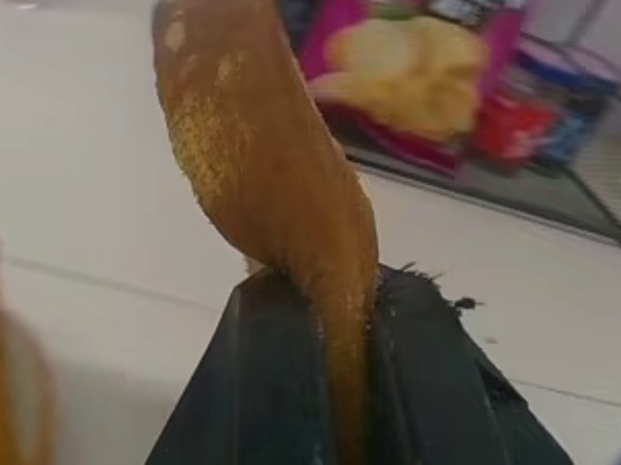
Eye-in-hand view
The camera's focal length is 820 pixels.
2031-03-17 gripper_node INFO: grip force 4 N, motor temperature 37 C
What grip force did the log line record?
The log line recorded a grip force of 4 N.
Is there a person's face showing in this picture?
No, there isn't.
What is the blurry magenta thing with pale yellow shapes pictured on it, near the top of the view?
It looks like a snack packet with a picture of yellow chips on it.
What is the depth value of the spot at 262,130? Roughly is fine. Tell me briefly.
About 83 millimeters.
Which is nearer to us in this shot, the spot at pixel 247,97 or the spot at pixel 439,120? Answer in a sentence.
It looks like the spot at pixel 247,97 is nearer.
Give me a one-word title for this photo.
Grasp
Does the spot at pixel 484,443 or the spot at pixel 459,66 sit farther from the camera? Tell me briefly.
Probably the spot at pixel 459,66.
